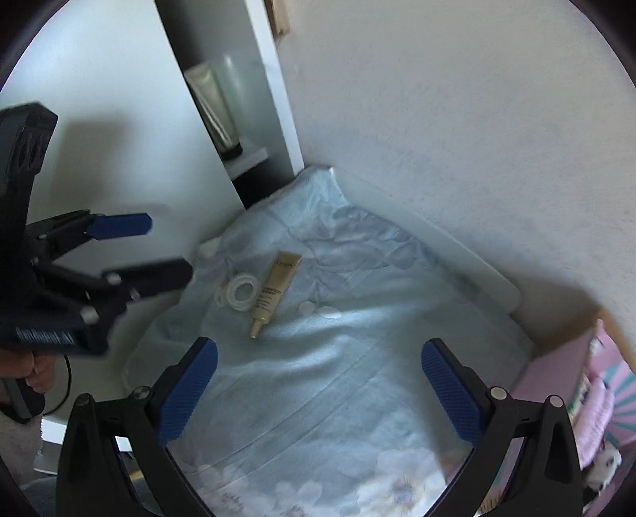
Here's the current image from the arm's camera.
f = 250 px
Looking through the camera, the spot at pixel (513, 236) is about 14.0 centimetres away.
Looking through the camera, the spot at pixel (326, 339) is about 19.7 centimetres away.
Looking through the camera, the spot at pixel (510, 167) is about 10.9 centimetres away.
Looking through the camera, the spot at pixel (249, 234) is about 24.7 centimetres away.
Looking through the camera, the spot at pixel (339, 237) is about 24.8 centimetres away.
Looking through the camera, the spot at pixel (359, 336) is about 19.5 centimetres away.
